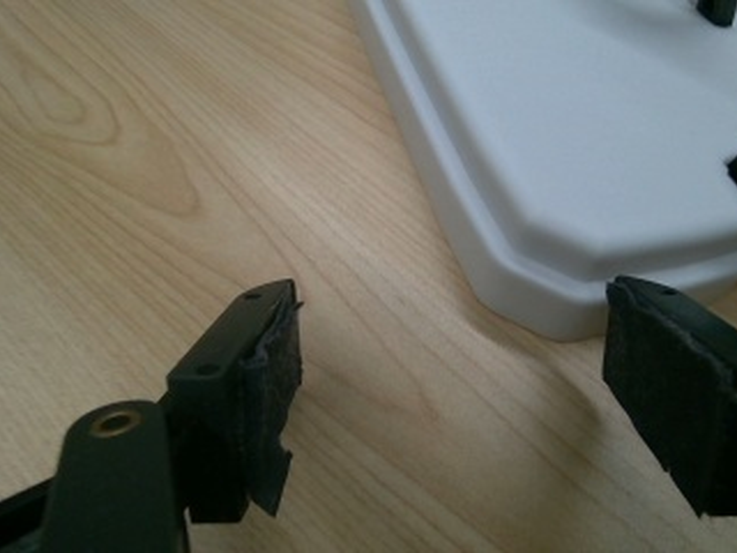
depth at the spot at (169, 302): 121 millimetres
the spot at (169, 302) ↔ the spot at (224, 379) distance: 64 millimetres
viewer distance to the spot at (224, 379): 65 millimetres
